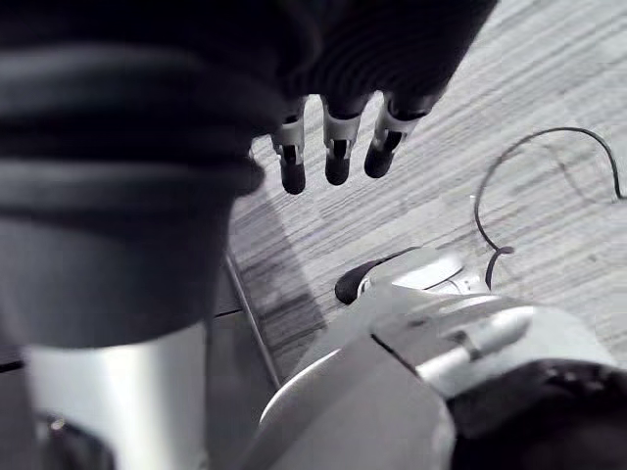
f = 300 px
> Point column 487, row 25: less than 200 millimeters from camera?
no
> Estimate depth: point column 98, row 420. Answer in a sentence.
The depth is 72 millimeters.
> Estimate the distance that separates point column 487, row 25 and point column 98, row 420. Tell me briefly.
749 millimeters or so.
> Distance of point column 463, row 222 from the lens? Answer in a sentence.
The depth is 547 millimeters.
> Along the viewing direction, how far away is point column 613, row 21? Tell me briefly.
472 millimeters, roughly.
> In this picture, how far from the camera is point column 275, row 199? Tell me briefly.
Approximately 664 millimeters.
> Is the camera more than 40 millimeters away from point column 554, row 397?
yes
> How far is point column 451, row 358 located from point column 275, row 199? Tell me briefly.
Around 597 millimeters, point to point.
